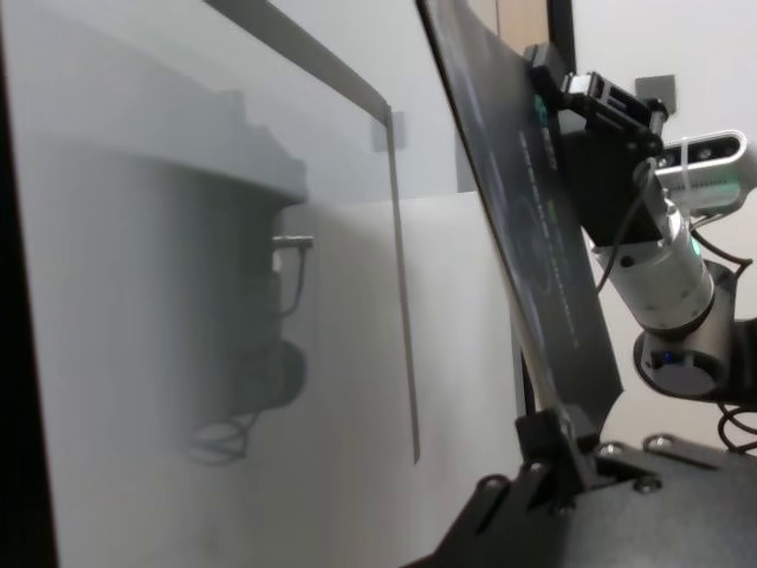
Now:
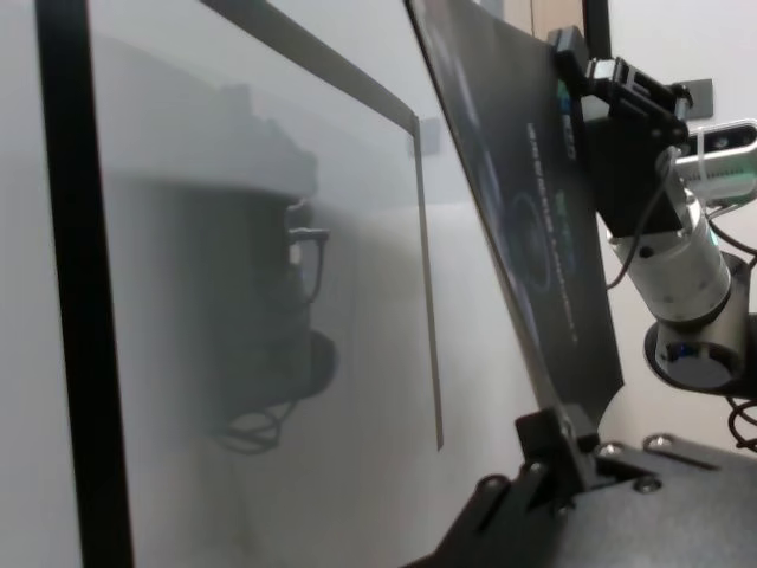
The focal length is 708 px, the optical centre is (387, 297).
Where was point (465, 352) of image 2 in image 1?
[440, 356]
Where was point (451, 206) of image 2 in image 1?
[419, 201]
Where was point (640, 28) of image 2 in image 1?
[601, 28]
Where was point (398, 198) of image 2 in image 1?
[371, 191]
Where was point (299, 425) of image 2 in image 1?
[268, 448]
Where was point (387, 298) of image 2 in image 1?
[361, 301]
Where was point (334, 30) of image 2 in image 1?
[302, 1]
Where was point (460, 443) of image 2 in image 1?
[436, 454]
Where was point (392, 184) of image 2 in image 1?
[365, 176]
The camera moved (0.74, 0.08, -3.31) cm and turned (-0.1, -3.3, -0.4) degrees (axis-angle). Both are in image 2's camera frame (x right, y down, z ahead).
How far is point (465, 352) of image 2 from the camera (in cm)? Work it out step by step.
In image 1: (440, 356)
Lens distortion: small
With the camera's turn undone = (440, 356) rotated by (0.1, 3.3, 0.4) degrees = (481, 356)
Shift in x = 481 - 465 = 16 px
Pixels from centre = 481 - 387 = 94 px
Depth = (focal length × move right - pixels from centre × move ahead) / shift = (708 × 0.74 - 94 × (-3.31)) / 16 = (523.92 - (-311.14)) / 16 = 835.06 / 16 = 52.2 cm
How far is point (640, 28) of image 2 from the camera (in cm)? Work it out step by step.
In image 1: (601, 28)
Lens distortion: small
With the camera's turn undone = (601, 28) rotated by (0.1, 3.3, 0.4) degrees = (648, 23)
Shift in x = 648 - 640 = 8 px, too small to triangulate
Depth ≈ 154.0 cm
